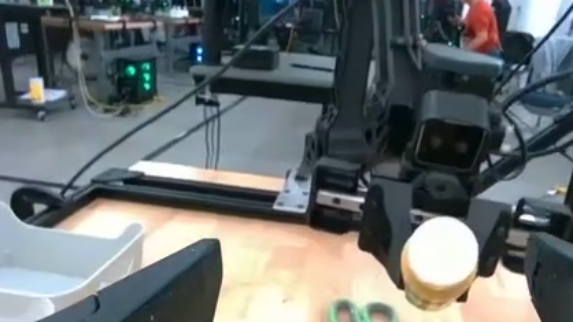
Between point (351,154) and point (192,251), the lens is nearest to point (192,251).
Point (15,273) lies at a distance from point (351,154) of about 42.3 cm.
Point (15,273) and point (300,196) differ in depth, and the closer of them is point (15,273).
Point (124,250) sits 42.4 cm from the camera.
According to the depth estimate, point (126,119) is 428.4 cm from the camera.
